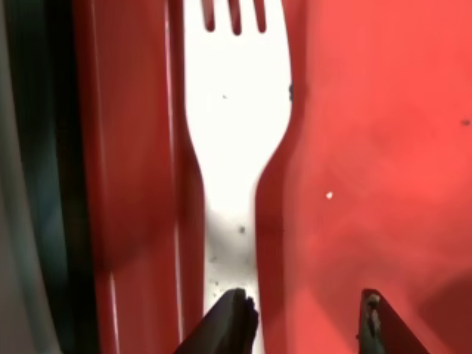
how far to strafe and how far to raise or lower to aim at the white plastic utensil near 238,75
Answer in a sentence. Adjust 1.4 cm to the left and 3.9 cm up.
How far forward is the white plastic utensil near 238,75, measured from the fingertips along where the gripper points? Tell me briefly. Something like 3.3 cm.
